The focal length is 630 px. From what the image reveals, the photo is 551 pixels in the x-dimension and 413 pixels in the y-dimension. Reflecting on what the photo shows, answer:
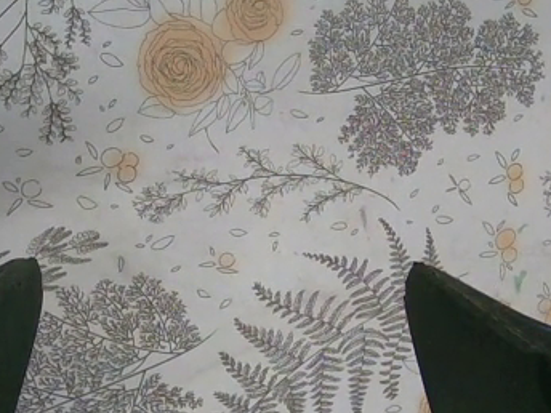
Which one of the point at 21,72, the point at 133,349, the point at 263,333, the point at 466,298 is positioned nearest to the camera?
the point at 466,298

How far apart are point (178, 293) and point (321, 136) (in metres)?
0.10

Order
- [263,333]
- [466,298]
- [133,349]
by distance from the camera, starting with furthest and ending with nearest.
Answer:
1. [263,333]
2. [133,349]
3. [466,298]

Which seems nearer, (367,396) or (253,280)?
(253,280)

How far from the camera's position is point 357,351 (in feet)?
1.08

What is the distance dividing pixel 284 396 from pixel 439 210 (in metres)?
0.12

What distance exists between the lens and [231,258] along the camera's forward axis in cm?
29.9

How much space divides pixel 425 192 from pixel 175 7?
0.509 feet

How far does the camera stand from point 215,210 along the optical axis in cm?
29.2

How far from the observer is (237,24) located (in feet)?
0.92

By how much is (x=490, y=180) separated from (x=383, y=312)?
0.09 m

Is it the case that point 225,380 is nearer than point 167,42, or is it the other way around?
point 167,42

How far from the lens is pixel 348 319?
325 millimetres

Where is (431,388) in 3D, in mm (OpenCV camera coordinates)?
(33, 38, 135)

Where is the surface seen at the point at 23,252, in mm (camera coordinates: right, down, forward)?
(-110, 20, 266)

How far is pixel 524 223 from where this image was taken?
352 millimetres

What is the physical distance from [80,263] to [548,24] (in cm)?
26.5

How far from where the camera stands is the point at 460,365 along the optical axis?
0.12m

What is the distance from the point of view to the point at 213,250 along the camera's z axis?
0.29 m

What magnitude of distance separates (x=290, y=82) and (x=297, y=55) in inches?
0.50

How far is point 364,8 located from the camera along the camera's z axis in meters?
0.30

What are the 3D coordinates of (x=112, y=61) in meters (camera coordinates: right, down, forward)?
(-0.070, -0.062, 0.265)

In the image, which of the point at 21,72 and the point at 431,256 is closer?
the point at 21,72
